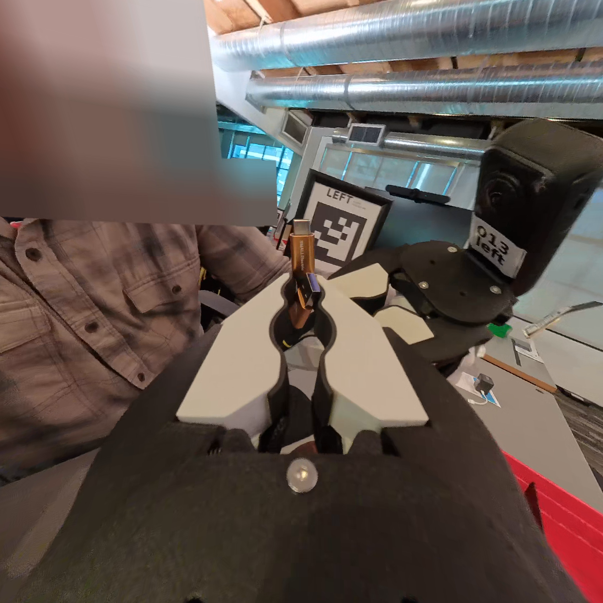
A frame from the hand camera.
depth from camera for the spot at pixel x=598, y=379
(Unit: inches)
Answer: Approximately 138.9 in
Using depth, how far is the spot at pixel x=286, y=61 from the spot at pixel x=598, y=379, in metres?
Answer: Approximately 5.997 m
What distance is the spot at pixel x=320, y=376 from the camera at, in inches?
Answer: Approximately 3.0 in
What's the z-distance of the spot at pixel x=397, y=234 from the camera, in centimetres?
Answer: Approximately 362.0 cm
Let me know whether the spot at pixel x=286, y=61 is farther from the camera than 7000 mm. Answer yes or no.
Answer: No
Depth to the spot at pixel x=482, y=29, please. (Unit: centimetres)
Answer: Approximately 192.8 cm
